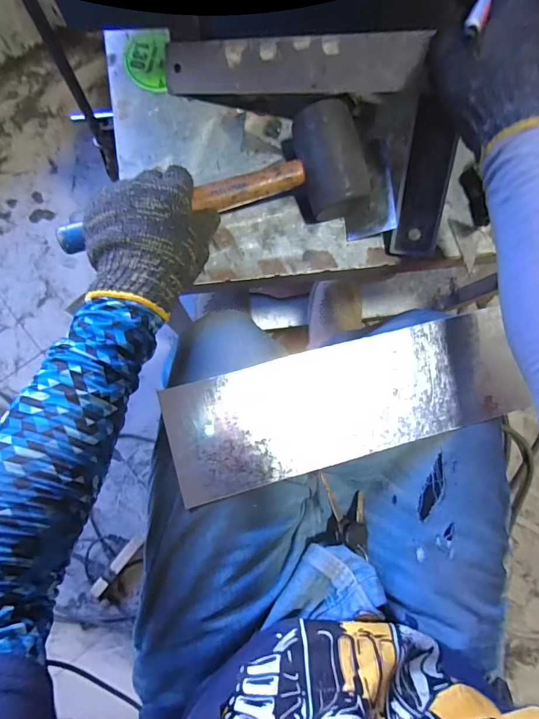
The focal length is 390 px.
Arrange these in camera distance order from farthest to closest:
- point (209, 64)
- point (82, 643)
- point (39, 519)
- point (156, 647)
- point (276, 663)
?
1. point (82, 643)
2. point (209, 64)
3. point (156, 647)
4. point (276, 663)
5. point (39, 519)

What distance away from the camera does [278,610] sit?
34.7cm

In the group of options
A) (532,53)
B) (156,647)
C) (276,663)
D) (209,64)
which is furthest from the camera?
(209,64)

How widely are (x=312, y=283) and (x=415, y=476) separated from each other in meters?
0.495

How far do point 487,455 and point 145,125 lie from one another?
47.9 centimetres

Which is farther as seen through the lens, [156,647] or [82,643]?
[82,643]

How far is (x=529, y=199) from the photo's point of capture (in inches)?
10.56

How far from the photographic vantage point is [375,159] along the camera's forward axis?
1.350 feet

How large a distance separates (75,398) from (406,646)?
329mm

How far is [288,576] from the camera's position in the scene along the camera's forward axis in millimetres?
363

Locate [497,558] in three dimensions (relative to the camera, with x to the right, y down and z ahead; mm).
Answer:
(213, 186, 363)

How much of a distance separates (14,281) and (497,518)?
3.344 feet

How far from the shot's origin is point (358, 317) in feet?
2.551

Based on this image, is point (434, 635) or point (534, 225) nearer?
point (534, 225)

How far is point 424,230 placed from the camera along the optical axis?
15.93 inches

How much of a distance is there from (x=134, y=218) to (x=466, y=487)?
37.5 centimetres

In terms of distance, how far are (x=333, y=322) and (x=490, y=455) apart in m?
0.437

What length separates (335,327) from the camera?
30.04 inches

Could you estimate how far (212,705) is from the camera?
0.921 feet

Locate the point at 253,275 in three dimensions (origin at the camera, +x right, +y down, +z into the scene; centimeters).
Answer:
(-1.7, -9.0, 41.5)

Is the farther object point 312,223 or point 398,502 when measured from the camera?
point 312,223

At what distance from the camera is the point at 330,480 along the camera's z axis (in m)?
0.410

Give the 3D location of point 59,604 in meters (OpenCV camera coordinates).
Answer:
(-0.451, 0.526, 0.837)
